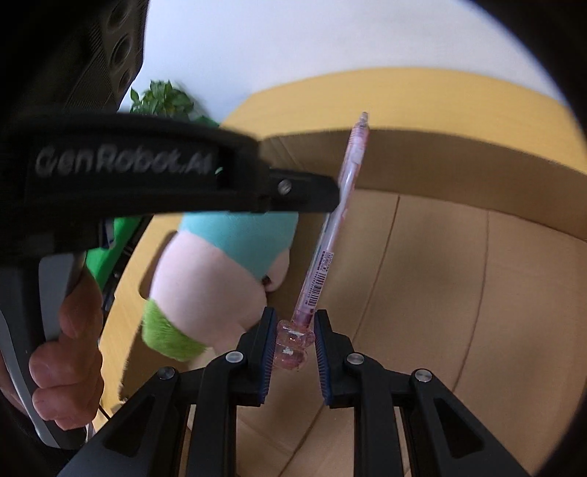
> Please give distance of pixel (160, 96) from pixel (320, 259). Use m. A rough figure will do. Reply in plain English.
From pixel (160, 96) to pixel (320, 259) it is 1.09 m.
> For my depth test, please say which of pixel (160, 96) and pixel (303, 417) is the farther object. Reply in plain English.
Ranking pixel (160, 96) and pixel (303, 417) by depth, the farther comes out as pixel (160, 96).
> Depth of pixel (433, 213) from the viewer? Use m. A rough figure will do. Reply in plain English.
The picture puts pixel (433, 213) at a depth of 0.21 m.
> For this image, determine the depth of pixel (214, 273). Use m. A rough figure will do. Reply in plain English.
The distance between the lens and pixel (214, 273) is 0.16 m.
> How far is pixel (357, 246) from where the picture was taken? Use m. A rough figure will do. Reply in plain English.
The picture puts pixel (357, 246) at a depth of 0.23 m.
> pixel (320, 259) further than 0.06 m from cam
Answer yes or no.
yes
> What's the camera depth reading for pixel (470, 197)? Use m. A rough figure will do. Reply in plain English.
From the lens, pixel (470, 197) is about 0.19 m away.
